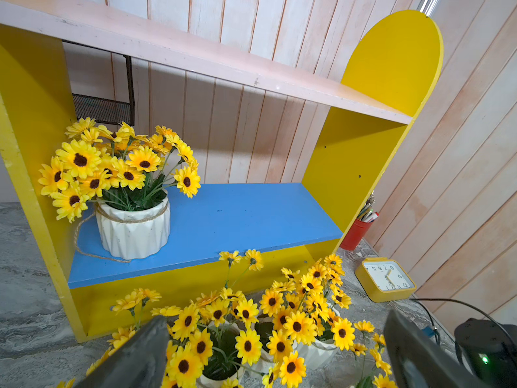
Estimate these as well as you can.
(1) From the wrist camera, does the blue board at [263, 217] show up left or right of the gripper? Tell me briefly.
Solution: Left, judging by the image.
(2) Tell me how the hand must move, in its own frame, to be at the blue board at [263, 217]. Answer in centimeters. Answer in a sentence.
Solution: The hand-frame displacement from the fingertips to the blue board at [263, 217] is 2.8 cm to the left, 16.0 cm down and 33.6 cm forward.
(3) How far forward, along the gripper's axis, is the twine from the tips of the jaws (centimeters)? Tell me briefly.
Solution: Around 16.6 cm to go.
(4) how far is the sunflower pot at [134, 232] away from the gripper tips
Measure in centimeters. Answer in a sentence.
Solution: The gap is 26.7 cm.
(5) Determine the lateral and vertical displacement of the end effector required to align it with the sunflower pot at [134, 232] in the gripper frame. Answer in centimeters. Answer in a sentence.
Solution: It's 18.5 cm to the left and 8.0 cm down.
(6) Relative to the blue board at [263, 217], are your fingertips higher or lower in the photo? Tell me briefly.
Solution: The fingertips are lower in the photo.
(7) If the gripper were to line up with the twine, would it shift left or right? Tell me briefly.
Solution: Confirmed: left.
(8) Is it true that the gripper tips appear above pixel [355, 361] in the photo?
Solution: Yes.
